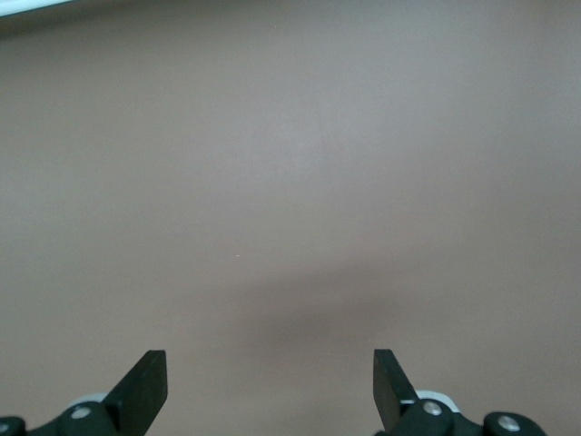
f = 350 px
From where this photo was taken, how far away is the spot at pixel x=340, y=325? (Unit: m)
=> 0.590 metres
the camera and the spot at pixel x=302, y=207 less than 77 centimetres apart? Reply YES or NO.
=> YES
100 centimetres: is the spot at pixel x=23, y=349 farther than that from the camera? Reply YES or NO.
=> NO
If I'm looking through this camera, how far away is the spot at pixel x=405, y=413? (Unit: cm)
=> 10.6 centimetres
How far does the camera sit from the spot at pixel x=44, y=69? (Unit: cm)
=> 57.6 centimetres
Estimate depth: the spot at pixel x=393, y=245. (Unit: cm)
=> 57.6 centimetres
